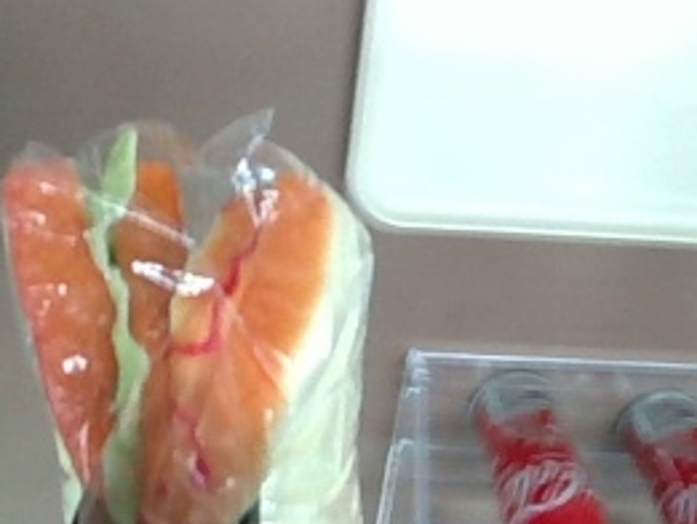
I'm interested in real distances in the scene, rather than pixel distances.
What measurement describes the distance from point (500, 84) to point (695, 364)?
23.8 cm

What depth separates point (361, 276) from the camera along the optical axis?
0.479 feet

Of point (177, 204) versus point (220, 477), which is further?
point (177, 204)

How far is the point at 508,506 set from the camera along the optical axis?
1.920ft

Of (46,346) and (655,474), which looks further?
(655,474)

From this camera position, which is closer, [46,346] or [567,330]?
[46,346]

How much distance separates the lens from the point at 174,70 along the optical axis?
538 millimetres

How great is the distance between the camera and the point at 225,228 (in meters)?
0.147

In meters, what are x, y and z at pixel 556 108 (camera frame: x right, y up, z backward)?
(0.113, 0.084, -0.564)

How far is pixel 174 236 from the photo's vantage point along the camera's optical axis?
144 millimetres

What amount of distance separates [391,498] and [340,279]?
58.2cm

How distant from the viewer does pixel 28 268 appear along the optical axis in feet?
0.470

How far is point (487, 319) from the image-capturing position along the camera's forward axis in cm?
63.5

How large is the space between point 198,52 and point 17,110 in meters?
0.103

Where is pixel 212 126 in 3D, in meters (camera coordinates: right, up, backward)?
(-0.074, 0.073, -0.554)

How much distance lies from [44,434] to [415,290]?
0.249 meters

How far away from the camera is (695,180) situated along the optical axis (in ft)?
1.951
